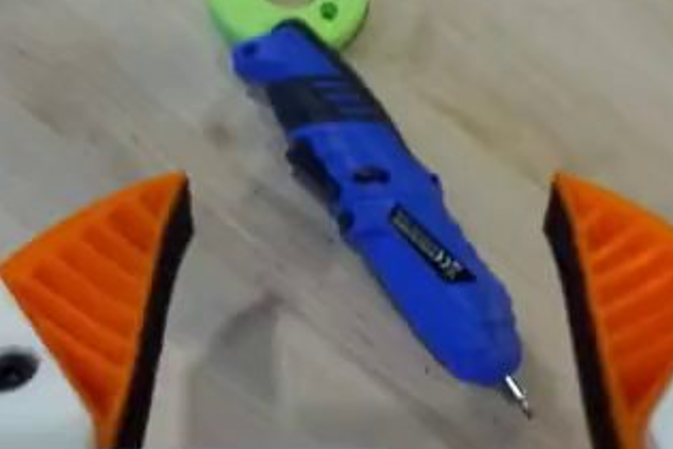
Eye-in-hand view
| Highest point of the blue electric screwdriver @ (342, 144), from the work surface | 5.1 cm |
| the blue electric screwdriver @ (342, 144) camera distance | 36.4 cm |
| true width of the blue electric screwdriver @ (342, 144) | 4.9 cm |
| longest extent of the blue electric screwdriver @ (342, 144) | 19.4 cm |
